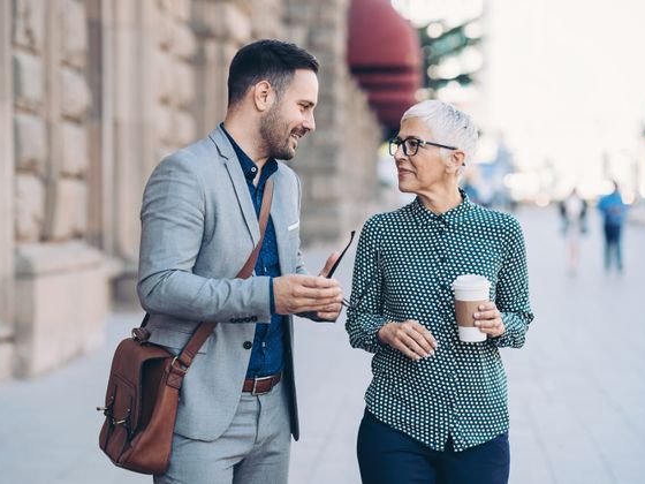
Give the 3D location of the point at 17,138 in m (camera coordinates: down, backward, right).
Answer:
(-0.69, -7.08, -2.05)

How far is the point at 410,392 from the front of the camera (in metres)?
2.89

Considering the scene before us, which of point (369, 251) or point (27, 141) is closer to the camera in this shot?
point (369, 251)

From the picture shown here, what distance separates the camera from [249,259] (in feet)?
8.75

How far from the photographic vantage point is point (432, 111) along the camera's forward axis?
292 centimetres

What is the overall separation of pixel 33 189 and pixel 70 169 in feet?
2.17

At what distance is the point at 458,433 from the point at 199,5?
10.2 m

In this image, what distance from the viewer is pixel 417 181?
116 inches

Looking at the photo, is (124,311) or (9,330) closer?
(9,330)

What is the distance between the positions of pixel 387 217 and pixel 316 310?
576 millimetres

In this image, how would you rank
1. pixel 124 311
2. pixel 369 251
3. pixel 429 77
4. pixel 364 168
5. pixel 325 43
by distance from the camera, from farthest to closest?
pixel 429 77, pixel 364 168, pixel 325 43, pixel 124 311, pixel 369 251

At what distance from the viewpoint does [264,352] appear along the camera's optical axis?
9.16ft

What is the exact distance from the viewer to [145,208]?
2.62 meters

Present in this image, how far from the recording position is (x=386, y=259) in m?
2.99

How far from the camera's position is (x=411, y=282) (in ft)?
9.59

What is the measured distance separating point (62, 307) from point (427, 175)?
5.16 metres

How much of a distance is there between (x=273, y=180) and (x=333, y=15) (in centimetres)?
1777

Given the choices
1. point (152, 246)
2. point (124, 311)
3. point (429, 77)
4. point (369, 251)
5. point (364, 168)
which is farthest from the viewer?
point (429, 77)

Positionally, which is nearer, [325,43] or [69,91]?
[69,91]

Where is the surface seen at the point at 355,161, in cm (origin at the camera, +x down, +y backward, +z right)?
(-209, -2739, 86)

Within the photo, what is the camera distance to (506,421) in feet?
9.67

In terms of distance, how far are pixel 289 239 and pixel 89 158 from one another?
7.50 metres

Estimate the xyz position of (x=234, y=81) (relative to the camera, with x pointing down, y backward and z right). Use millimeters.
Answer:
(-423, -2769, -232)
